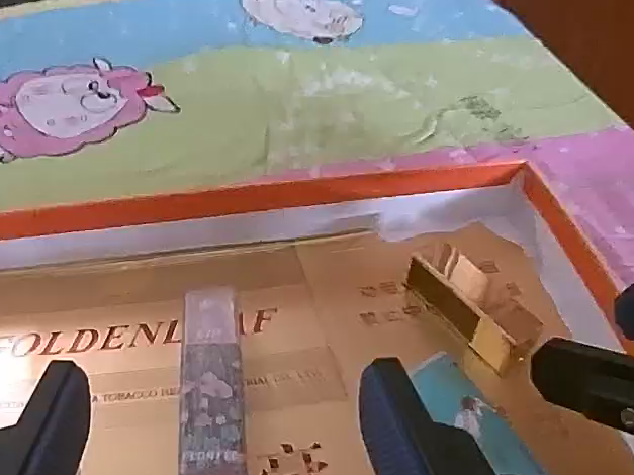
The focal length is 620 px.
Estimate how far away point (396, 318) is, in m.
0.23
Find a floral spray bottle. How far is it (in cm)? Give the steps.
Location: (212, 396)
Edge pixels: (179, 402), (245, 400)
Apparent size = sqrt((245 - 179)^2 + (402 - 400)^2) = 66 px
True size: about 2.0 cm
Distance = focal length * true size / apparent size = 620 * 2.0 / 66 = 18.8 cm
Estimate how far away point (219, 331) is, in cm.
20.6
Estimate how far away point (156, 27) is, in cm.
44.2
